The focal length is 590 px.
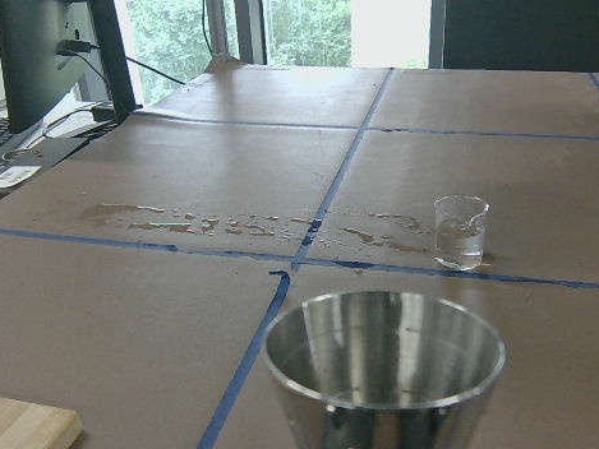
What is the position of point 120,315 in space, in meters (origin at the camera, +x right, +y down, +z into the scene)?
(-0.155, 0.079, 0.525)

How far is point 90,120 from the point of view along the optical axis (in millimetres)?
1293

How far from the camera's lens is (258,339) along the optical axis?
0.484 m

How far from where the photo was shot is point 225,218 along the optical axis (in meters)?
0.680

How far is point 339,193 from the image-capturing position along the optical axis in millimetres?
724

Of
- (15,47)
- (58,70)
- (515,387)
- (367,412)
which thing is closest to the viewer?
(367,412)

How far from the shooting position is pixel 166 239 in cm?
64.4

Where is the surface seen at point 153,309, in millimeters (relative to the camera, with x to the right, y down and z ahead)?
(-128, 75, 530)

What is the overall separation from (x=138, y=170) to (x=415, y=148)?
0.388 meters

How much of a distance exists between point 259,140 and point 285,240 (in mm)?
314

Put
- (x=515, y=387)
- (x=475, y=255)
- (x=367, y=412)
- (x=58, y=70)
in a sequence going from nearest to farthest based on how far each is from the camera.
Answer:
1. (x=367, y=412)
2. (x=515, y=387)
3. (x=475, y=255)
4. (x=58, y=70)

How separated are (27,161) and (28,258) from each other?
0.405 metres

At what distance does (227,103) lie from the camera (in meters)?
1.083

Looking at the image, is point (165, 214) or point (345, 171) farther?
point (345, 171)

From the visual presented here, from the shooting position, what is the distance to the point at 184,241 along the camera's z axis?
636 mm

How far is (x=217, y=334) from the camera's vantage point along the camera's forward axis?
1.614 ft

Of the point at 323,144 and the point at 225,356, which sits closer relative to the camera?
the point at 225,356

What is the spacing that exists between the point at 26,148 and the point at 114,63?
0.217 m

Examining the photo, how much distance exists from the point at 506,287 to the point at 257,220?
0.925ft

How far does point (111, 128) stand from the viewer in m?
1.100

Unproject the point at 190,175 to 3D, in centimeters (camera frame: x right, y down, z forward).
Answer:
(-14.3, -6.5, 79.4)

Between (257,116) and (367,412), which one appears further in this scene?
(257,116)

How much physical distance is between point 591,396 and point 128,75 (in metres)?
0.954
